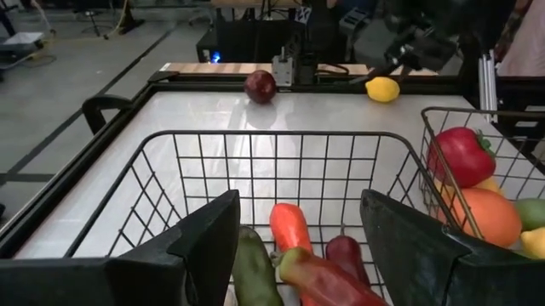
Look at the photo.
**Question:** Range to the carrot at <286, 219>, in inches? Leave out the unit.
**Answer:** 12.3

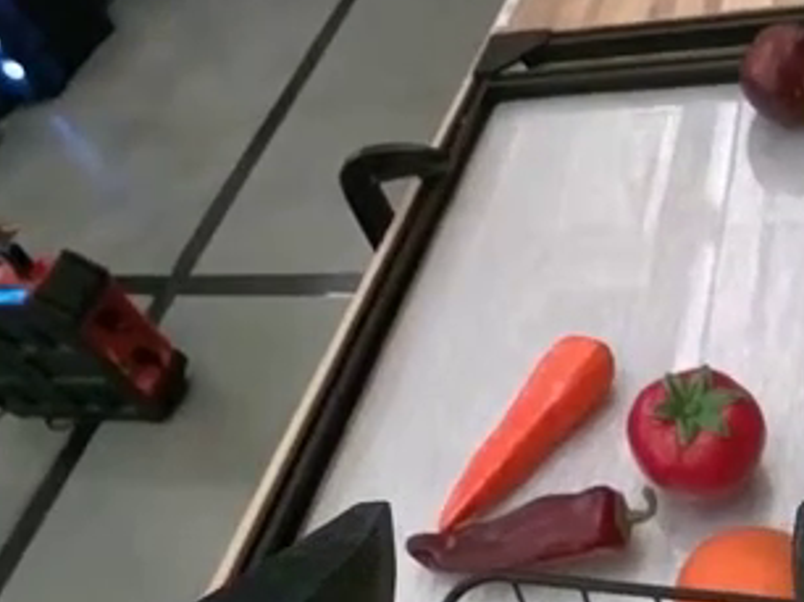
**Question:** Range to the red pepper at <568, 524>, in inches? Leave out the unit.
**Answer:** 17.4

